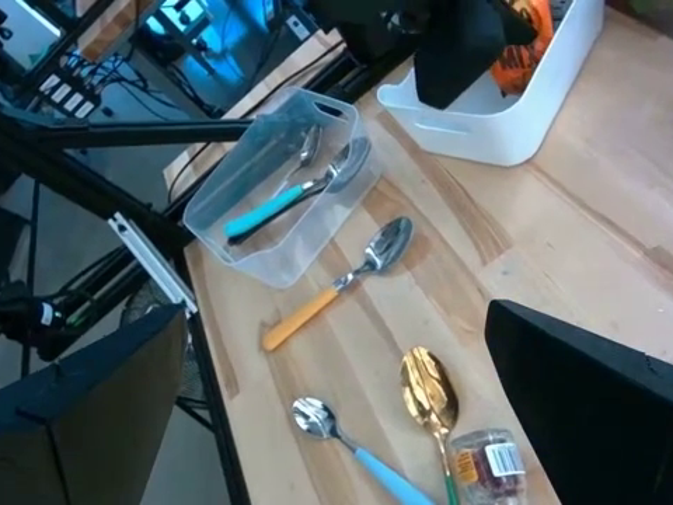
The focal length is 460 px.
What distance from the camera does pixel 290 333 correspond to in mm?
453

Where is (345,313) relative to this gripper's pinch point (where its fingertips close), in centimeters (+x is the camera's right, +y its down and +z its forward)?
(0.5, 4.0, 32.8)

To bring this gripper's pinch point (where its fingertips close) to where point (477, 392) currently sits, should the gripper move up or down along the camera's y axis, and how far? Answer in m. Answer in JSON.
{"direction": "down", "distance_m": 0.087}

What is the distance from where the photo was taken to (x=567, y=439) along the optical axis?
0.084 m

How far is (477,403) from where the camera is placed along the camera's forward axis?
346 mm

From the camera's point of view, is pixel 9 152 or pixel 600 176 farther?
pixel 9 152

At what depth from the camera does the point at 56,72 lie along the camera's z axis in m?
1.361

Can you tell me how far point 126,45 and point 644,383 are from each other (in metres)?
1.656

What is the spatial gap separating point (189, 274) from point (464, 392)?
374 millimetres

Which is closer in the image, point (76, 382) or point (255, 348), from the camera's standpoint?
point (76, 382)

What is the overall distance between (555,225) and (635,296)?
0.078 meters

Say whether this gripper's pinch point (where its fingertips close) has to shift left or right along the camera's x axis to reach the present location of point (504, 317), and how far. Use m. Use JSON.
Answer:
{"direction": "right", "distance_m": 0.034}

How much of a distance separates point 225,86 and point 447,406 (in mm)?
2239

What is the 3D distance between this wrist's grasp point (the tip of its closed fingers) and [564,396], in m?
0.046

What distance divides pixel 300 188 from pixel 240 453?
278 mm

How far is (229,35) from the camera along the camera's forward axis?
244.4 cm

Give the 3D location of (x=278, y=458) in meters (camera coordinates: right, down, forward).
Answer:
(-0.052, 0.183, 0.405)

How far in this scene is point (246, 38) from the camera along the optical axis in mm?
2381

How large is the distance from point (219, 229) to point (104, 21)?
1095mm

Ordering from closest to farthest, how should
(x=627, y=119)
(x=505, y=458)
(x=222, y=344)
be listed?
(x=505, y=458), (x=627, y=119), (x=222, y=344)

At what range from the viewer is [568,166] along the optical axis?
39.4 cm

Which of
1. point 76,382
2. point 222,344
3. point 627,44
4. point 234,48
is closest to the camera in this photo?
point 76,382

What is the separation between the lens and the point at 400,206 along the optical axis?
46.0 centimetres

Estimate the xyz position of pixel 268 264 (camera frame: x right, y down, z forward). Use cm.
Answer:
(-6.9, 1.2, 45.7)

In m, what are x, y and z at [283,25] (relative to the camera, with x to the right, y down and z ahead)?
(-0.258, -1.101, 2.190)

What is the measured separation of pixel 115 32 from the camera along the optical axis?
127.4 cm

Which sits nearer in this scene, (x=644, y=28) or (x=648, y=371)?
(x=648, y=371)
